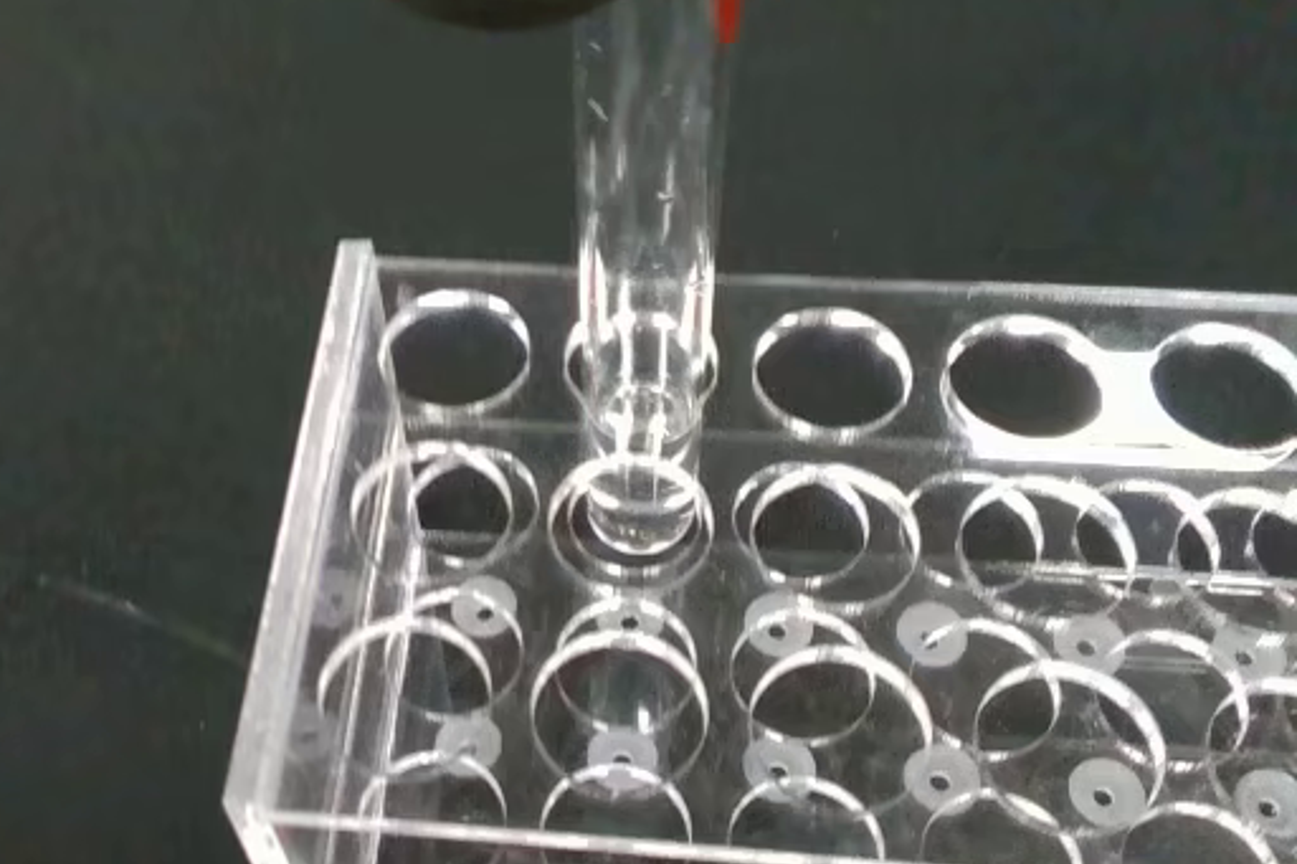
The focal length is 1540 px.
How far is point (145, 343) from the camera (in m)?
0.299
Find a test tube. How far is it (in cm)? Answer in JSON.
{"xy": [652, 51], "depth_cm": 15.1}
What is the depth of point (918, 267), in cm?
29.9
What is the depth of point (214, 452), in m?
0.284
